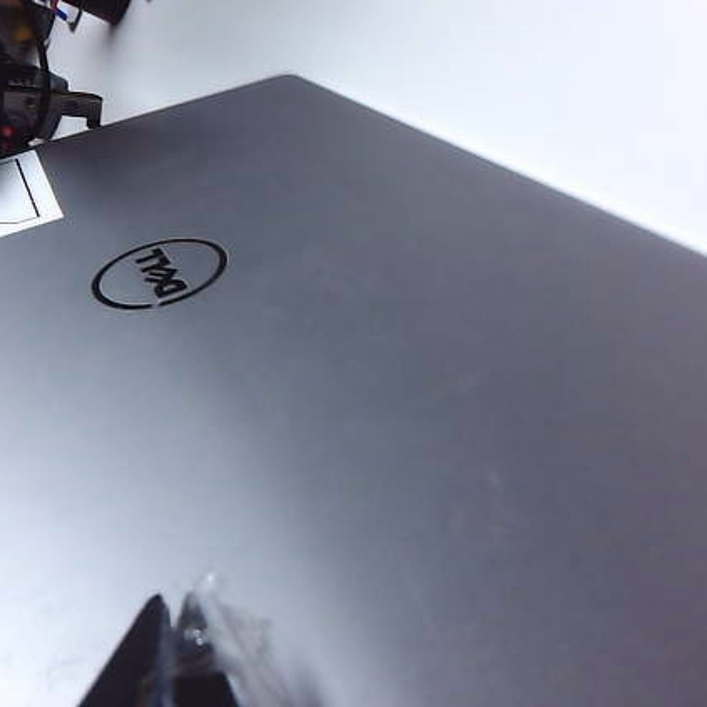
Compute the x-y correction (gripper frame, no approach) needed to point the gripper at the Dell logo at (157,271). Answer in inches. Left: 0.8 in, down: 1.3 in
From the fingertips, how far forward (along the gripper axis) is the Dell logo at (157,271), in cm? About 14.3 cm
